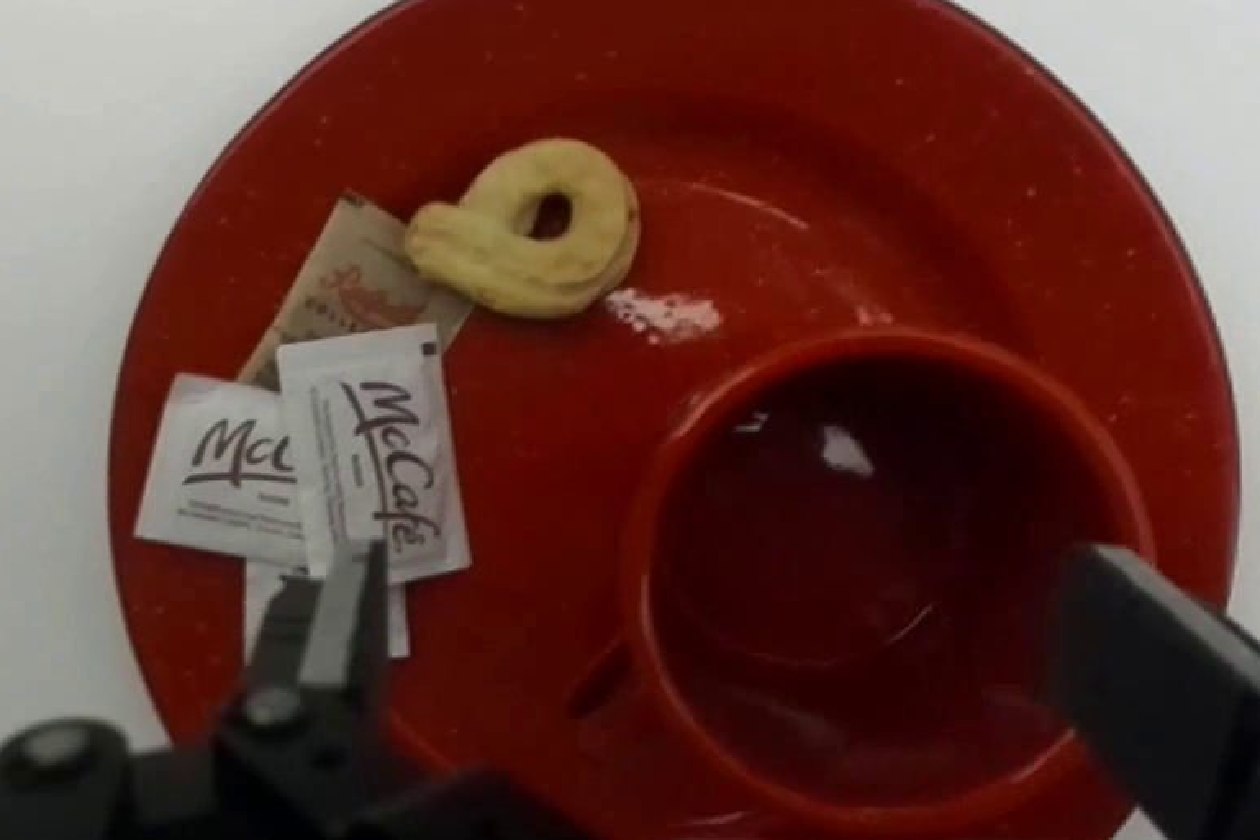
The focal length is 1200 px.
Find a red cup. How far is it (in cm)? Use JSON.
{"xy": [887, 470], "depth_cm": 29.4}
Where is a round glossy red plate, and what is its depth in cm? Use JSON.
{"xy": [880, 176], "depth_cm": 28.0}
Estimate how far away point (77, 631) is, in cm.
32.8
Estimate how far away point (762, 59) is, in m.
0.274
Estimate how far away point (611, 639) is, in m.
0.308
